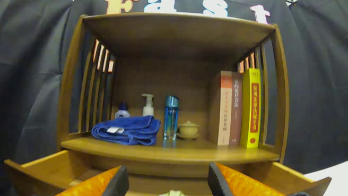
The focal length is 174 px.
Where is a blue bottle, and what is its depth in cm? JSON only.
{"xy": [171, 116], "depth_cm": 73.2}
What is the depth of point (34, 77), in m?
0.942
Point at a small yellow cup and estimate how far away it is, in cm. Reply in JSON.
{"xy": [188, 129], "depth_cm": 68.4}
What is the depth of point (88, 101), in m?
0.571
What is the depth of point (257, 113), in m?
0.512
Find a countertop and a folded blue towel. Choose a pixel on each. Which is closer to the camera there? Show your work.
Countertop: pixel (193, 151), depth ≈ 46.8 cm
Folded blue towel: pixel (127, 130), depth ≈ 52.1 cm
Depths: 46.8 < 52.1
Closer: countertop
